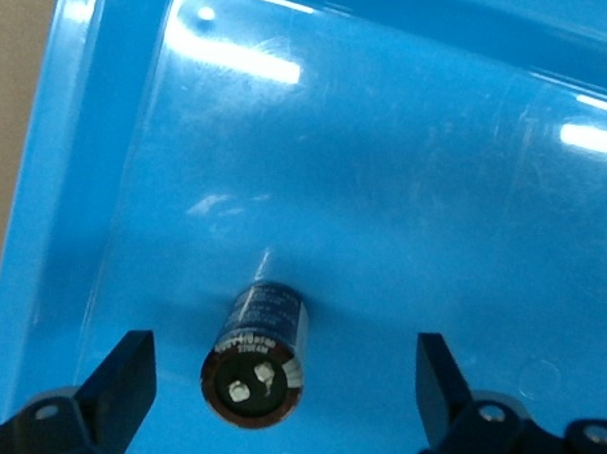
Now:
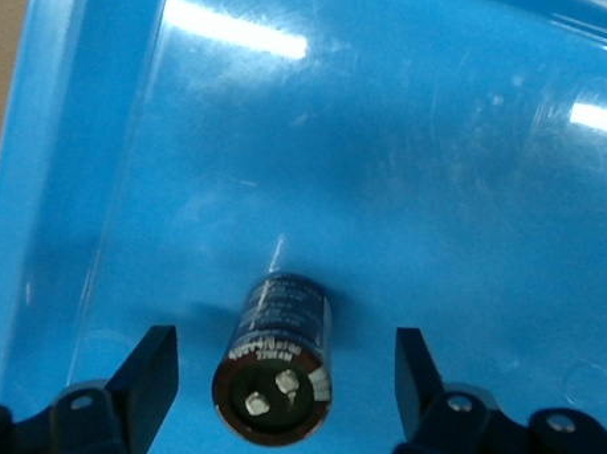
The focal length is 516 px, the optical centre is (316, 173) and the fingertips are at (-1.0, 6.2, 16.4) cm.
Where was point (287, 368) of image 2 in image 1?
[264, 360]
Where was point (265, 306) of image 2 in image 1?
[248, 308]
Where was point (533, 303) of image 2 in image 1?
[486, 306]
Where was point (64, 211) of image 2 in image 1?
[73, 230]
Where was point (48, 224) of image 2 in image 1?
[60, 242]
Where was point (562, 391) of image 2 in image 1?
[516, 384]
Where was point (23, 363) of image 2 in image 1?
[38, 355]
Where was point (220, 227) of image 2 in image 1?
[212, 237]
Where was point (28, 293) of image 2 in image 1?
[42, 299]
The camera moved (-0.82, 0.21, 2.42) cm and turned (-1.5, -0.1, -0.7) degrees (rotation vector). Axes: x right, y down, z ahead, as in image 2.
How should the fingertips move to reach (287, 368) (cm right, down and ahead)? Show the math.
In image 1: (264, 360)
Lens distortion: small
Corrected for the turn = (264, 360) rotated by (1.5, 0.1, 0.7) degrees = (263, 344)
Parallax in x = 263 − 287 = -24 px
Pixels from centre = 263 − 316 = -53 px
Depth = (focal length × move right − pixels from centre × move ahead) ÷ parallax = (516 × (-0.82) − (-53) × 2.42) ÷ (-24) = (-423.12 − (-128.26)) ÷ (-24) = -294.86 ÷ (-24) = 12.3 cm
Right of the camera = (x − centre x) × depth ÷ focal length = (287 − 316) × 12.3 ÷ 516 = -0.7 cm
Down from the camera = (y − centre y) × depth ÷ focal length = (368 − 173) × 12.3 ÷ 516 = 4.6 cm
From the fingertips = (right, down, depth) − fingertips = (-0.7, 4.6, 12.3) − (-1.0, 6.2, 16.4) = (0.3, -1.6, -4.1) cm
If I closed now, would that point be between the fingertips? no
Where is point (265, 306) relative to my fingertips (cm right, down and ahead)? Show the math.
In image 1: (248, 308)
Lens distortion: small
Corrected for the turn = (248, 308) rotated by (1.5, 0.1, 0.7) degrees = (248, 293)
Parallax in x = 248 − 265 = -17 px
Pixels from centre = 248 − 316 = -68 px
Depth = (focal length × move right − pixels from centre × move ahead) ÷ parallax = (516 × (-0.82) − (-68) × 2.42) ÷ (-17) = (-423.12 − (-164.56)) ÷ (-17) = -258.56 ÷ (-17) = 15.2 cm
Right of the camera = (x − centre x) × depth ÷ focal length = (265 − 316) × 15.2 ÷ 516 = -1.5 cm
Down from the camera = (y − centre y) × depth ÷ focal length = (306 − 173) × 15.2 ÷ 516 = 3.9 cm
From the fingertips = (right, down, depth) − fingertips = (-1.5, 3.9, 15.2) − (-1.0, 6.2, 16.4) = (-0.5, -2.3, -1.2) cm
If I closed now, would that point be between the fingertips? no
